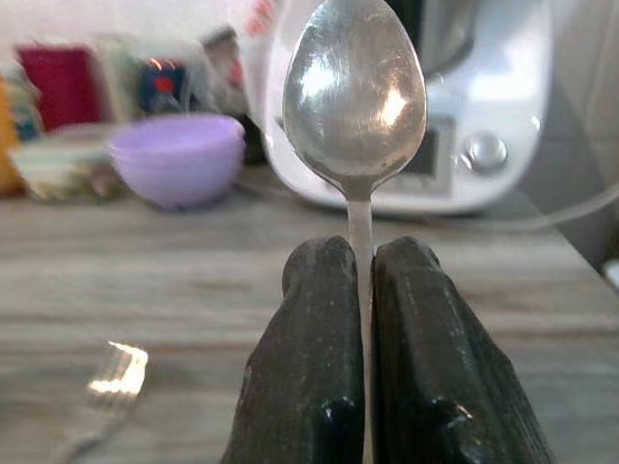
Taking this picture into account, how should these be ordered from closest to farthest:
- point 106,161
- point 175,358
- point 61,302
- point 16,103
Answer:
point 175,358
point 61,302
point 106,161
point 16,103

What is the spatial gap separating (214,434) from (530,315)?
219mm

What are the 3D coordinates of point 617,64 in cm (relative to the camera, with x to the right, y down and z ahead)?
(45.1, -24.6, 65.3)

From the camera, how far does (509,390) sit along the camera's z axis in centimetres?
6.0

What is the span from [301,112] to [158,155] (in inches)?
13.68

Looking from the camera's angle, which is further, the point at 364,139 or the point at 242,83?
the point at 242,83

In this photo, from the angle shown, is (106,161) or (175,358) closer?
(175,358)

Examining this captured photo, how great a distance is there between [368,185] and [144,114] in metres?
0.645

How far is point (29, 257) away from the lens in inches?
15.89

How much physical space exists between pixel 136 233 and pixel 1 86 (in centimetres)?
25.3

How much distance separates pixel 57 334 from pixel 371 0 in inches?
11.12

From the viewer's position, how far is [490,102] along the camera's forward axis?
0.439 meters

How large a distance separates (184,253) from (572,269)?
326 millimetres

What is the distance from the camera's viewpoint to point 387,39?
0.130m

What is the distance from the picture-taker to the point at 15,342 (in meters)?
0.291

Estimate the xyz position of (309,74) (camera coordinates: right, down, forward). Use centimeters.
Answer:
(0.0, -4.5, 12.8)

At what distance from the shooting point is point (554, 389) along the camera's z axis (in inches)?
9.66

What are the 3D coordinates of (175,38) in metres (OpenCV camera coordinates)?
(-0.205, -0.297, 0.694)

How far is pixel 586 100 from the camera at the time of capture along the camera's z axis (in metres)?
0.677

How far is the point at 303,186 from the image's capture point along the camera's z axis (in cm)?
46.1

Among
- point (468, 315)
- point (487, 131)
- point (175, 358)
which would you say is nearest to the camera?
point (468, 315)

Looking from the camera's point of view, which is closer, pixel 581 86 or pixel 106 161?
pixel 106 161

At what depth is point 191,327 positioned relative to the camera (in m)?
0.304
